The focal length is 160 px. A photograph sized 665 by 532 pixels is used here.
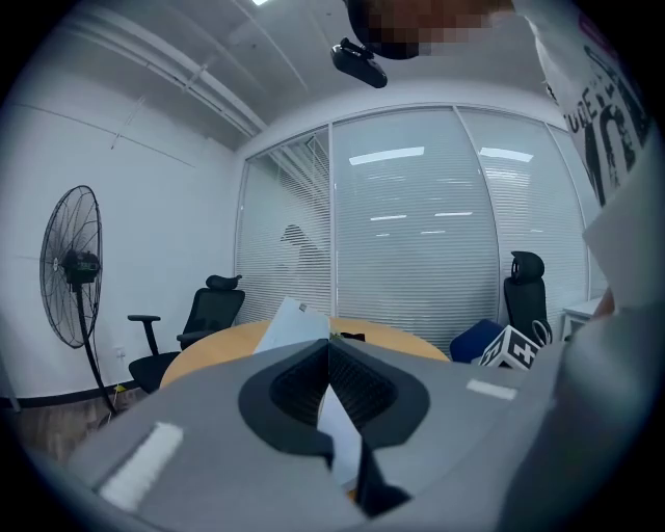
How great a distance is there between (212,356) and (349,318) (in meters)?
0.821

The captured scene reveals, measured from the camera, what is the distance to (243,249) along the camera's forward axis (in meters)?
1.482

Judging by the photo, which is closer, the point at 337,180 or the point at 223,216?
the point at 337,180

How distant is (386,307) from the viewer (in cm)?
94.3

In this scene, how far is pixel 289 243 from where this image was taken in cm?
125.1

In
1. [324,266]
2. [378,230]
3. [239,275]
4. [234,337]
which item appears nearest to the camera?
[234,337]

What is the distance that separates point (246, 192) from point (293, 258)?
1022 millimetres

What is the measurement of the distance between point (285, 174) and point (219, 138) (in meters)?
1.202

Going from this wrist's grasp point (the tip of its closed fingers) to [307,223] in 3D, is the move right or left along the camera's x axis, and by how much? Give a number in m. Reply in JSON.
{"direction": "left", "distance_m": 0.173}

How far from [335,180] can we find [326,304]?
0.945 m

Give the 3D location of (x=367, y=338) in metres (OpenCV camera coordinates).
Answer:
(0.186, 0.360, 0.683)

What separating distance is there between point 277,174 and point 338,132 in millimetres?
684

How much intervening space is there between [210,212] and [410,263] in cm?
188.1

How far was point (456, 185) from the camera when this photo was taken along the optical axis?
0.793 m

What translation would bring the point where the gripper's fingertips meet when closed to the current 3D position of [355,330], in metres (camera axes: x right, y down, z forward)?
(0.141, 0.314, 0.675)

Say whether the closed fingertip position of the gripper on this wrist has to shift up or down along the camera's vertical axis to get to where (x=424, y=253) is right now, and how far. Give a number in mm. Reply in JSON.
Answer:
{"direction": "up", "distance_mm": 111}

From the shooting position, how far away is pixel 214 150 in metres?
1.373

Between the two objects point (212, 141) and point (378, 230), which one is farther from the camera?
point (212, 141)

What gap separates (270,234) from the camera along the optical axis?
1343 millimetres

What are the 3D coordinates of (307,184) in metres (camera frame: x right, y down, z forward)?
(-0.176, -0.656, 1.223)

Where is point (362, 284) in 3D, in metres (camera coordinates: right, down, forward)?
(0.226, 0.145, 1.014)

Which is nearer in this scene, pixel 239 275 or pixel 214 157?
pixel 239 275

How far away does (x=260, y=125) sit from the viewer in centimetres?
142.2

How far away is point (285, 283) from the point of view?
4.085 feet

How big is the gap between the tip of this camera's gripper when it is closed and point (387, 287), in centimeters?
92.4

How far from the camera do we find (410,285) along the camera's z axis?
0.893 metres

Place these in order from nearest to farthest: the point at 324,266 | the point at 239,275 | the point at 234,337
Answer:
the point at 234,337 → the point at 324,266 → the point at 239,275
